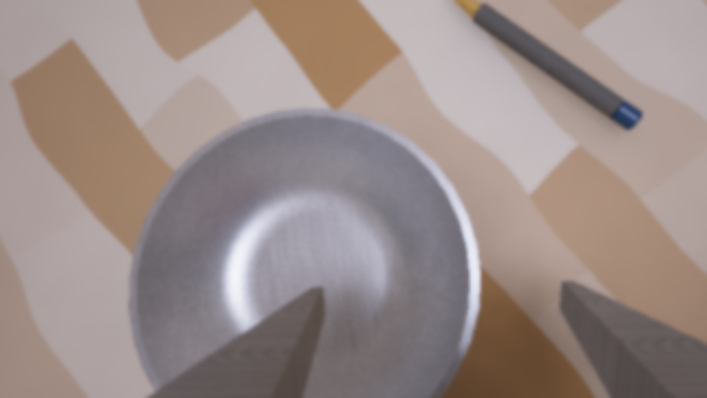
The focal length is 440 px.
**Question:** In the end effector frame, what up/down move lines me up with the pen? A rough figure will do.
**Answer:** That's 6 cm up, gripper frame.

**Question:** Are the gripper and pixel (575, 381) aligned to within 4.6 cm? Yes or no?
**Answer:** no

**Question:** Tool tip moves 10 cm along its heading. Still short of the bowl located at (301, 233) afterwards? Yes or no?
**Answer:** no

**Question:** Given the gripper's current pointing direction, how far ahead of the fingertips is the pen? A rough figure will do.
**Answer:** 8 cm ahead.

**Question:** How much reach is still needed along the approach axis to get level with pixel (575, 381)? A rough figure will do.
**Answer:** Looks like 4 cm.

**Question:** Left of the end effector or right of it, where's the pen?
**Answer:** Hmm, right.

